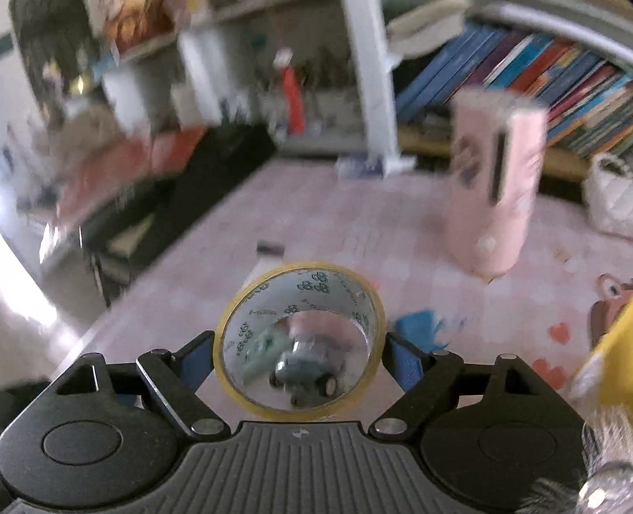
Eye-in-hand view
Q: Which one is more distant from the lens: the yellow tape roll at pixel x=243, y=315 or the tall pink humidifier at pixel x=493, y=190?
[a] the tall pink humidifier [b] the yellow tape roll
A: [a] the tall pink humidifier
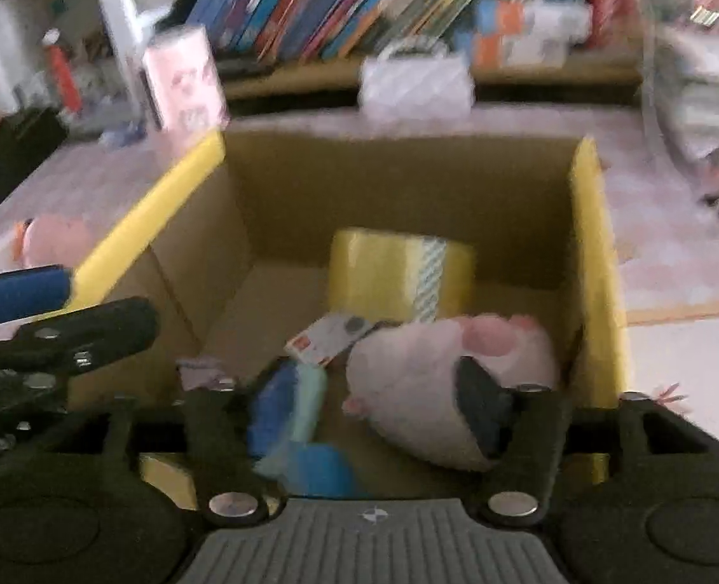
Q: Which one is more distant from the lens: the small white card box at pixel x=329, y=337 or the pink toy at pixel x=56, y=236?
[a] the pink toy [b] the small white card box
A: [a] the pink toy
